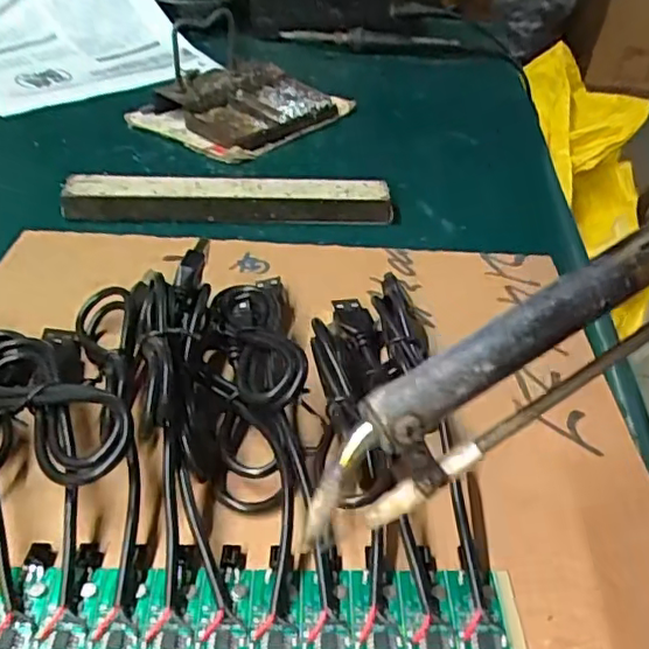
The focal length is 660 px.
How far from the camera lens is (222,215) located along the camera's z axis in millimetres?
407

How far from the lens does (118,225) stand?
1.335ft

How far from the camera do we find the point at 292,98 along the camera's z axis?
55.8 cm

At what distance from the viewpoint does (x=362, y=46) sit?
0.692m

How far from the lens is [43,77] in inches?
23.29

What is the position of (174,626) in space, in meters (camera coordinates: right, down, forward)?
(-0.039, 0.078, 0.171)

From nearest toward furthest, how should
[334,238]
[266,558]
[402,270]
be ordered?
[266,558]
[402,270]
[334,238]

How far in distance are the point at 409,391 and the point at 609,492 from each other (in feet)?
0.347

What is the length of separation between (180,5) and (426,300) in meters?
0.544

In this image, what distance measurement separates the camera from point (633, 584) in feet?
0.615

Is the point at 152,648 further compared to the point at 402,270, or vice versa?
the point at 402,270

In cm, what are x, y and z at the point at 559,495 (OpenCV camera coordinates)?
(7.3, 5.3, 20.7)

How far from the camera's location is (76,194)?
39.6cm

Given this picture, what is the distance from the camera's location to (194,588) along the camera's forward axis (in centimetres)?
17.9

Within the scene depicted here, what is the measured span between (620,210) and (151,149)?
676mm

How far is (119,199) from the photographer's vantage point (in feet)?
1.308

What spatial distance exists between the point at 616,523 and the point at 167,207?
0.990ft

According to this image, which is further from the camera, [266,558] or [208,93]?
[208,93]

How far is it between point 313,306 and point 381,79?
0.417 m

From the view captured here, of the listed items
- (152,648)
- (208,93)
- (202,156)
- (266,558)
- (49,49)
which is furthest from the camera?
(49,49)

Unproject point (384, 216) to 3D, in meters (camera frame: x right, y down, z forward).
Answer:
(0.037, -0.067, 0.412)

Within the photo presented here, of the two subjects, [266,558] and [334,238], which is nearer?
[266,558]
